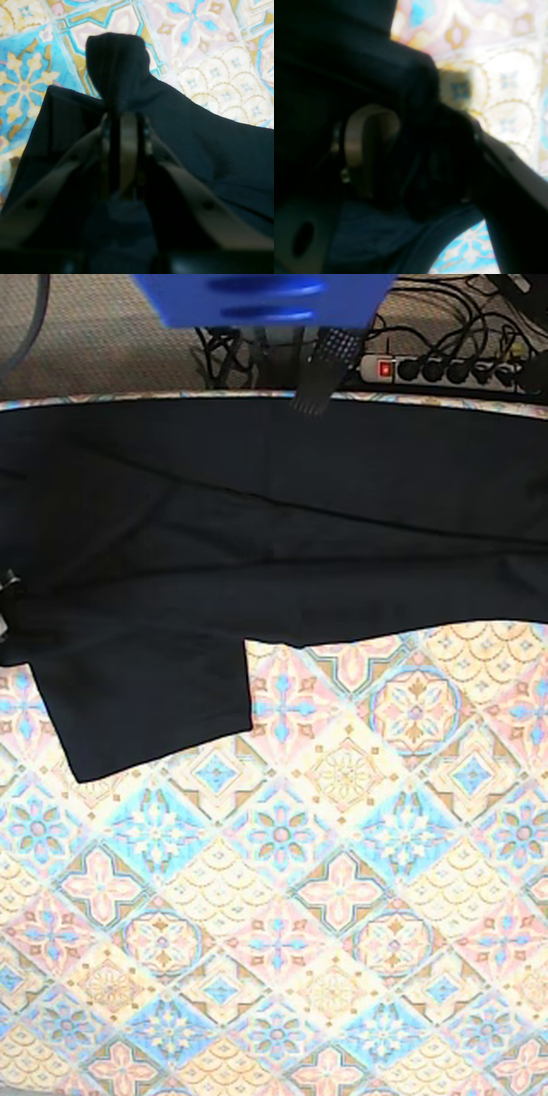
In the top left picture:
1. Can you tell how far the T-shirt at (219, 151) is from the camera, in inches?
about 8.2 inches
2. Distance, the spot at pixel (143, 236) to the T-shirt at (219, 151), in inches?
about 4.3 inches
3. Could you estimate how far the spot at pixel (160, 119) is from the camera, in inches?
about 7.7 inches
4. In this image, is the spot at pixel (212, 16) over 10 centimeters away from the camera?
yes
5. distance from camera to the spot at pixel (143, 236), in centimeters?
about 18.5 centimeters
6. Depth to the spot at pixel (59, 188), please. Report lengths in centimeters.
about 7.0 centimeters
